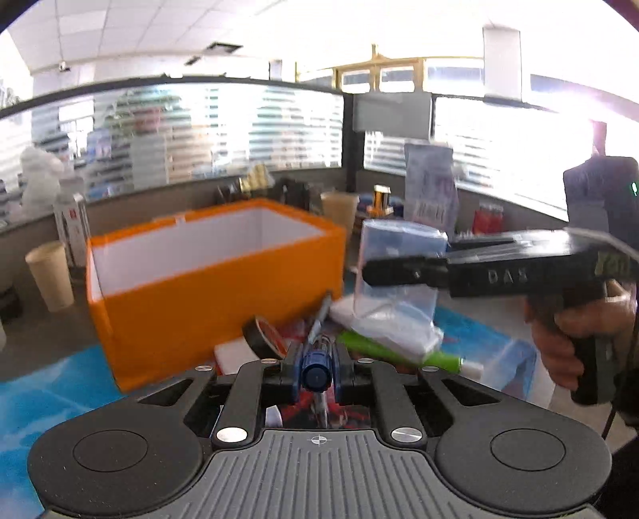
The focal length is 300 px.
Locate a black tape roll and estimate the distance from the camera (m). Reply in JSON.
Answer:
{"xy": [266, 339], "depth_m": 0.270}

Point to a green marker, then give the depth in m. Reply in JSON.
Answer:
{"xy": [371, 346], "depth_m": 0.301}

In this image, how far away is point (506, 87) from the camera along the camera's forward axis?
7.656 ft

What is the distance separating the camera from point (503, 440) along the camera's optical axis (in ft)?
0.163

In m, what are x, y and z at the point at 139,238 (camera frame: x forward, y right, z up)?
(0.359, -0.254, 0.052)

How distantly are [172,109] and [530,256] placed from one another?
1.949 feet

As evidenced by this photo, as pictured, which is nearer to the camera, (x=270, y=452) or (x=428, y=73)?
(x=270, y=452)

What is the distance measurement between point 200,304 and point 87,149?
0.409 m

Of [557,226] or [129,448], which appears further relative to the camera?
[557,226]

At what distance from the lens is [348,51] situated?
3975 mm

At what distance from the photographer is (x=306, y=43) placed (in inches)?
146.18

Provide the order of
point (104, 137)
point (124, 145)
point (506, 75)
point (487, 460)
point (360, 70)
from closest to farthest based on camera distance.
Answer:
point (487, 460) → point (104, 137) → point (124, 145) → point (506, 75) → point (360, 70)

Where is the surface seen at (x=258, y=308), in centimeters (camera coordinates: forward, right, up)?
(30.1, -6.4, -3.3)

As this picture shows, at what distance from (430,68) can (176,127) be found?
4.303 m

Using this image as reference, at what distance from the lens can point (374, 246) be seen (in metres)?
0.198

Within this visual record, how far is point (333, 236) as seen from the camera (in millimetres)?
343

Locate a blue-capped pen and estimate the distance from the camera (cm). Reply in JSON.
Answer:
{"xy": [316, 369], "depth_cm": 11.6}

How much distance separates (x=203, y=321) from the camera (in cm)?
26.0

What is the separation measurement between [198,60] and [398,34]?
3.293 meters

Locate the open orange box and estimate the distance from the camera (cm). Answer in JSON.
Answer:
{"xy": [208, 296], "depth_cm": 25.5}

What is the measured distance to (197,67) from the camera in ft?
12.741
